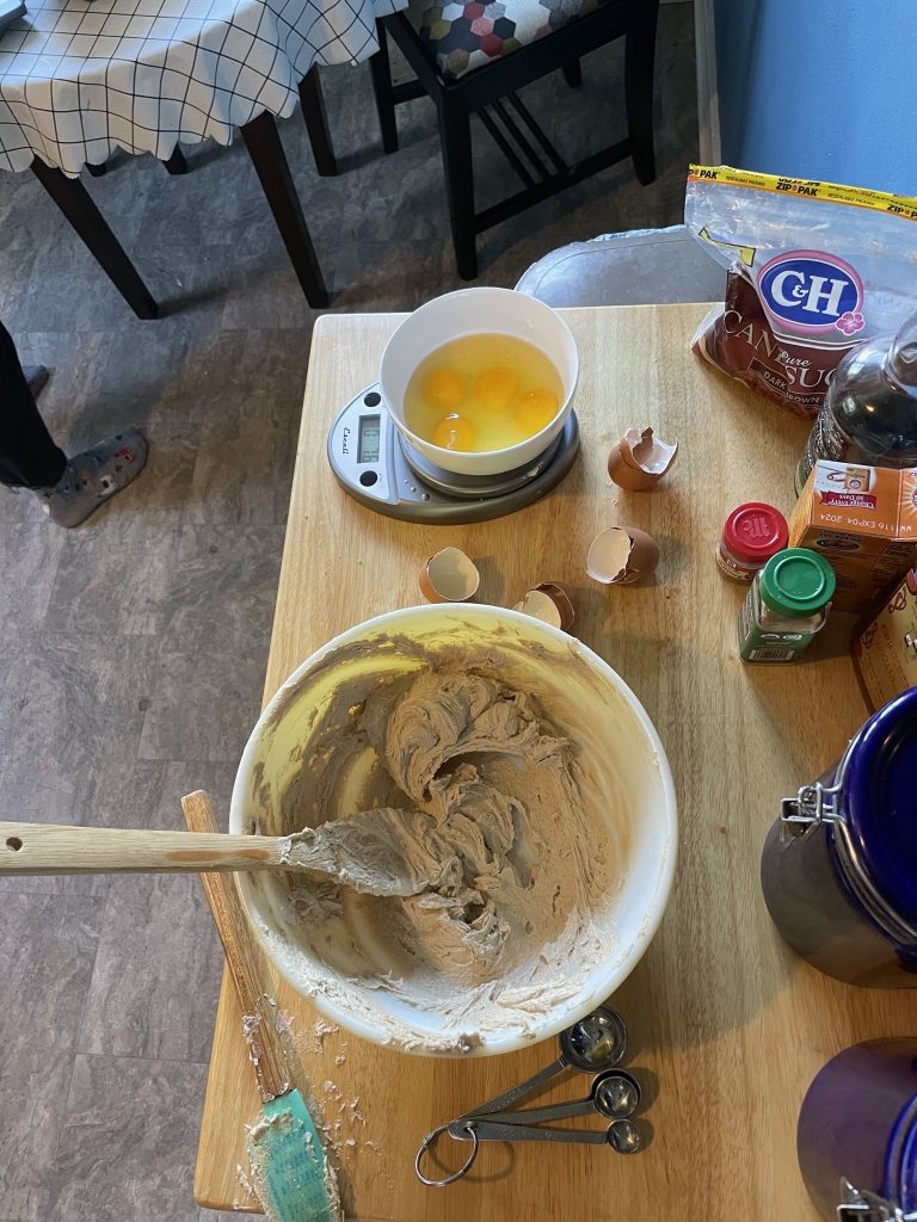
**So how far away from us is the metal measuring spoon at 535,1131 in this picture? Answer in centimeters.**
64.1 cm

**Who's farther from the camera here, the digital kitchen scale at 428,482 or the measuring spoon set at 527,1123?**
the digital kitchen scale

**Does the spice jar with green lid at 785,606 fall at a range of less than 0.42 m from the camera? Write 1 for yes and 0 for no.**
0

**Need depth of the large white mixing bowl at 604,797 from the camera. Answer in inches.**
27.4 in

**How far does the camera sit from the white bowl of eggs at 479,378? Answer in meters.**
0.838 m

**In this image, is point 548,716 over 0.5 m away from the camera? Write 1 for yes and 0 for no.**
1

